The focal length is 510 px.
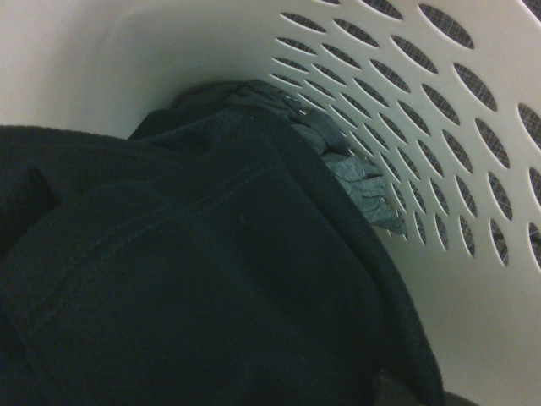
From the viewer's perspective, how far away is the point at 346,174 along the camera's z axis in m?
0.67

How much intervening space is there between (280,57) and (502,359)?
0.40 meters

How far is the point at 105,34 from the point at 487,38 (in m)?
0.29

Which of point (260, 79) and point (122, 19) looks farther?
point (260, 79)

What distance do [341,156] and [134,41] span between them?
31.6 cm

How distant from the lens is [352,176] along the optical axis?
68.3cm

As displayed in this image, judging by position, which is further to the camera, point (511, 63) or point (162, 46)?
point (162, 46)

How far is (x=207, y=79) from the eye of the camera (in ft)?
2.06

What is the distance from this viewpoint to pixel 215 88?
63.3 centimetres

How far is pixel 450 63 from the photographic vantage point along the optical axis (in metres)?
0.42

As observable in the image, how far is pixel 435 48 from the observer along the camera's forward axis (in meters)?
0.41

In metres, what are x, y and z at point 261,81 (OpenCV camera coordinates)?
(-0.013, -0.147, 0.644)

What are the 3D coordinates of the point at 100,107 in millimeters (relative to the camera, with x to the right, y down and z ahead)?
(-164, -87, 494)

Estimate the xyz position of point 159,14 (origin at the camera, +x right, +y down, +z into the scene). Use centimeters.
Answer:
(-9.8, -15.9, 44.8)

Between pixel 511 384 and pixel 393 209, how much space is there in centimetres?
29.0

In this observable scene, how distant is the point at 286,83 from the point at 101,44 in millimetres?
261

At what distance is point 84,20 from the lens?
1.257 feet

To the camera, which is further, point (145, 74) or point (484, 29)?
point (145, 74)

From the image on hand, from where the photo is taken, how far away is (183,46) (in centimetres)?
52.4

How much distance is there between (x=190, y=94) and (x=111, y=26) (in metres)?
0.22

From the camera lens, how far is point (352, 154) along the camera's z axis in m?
0.71
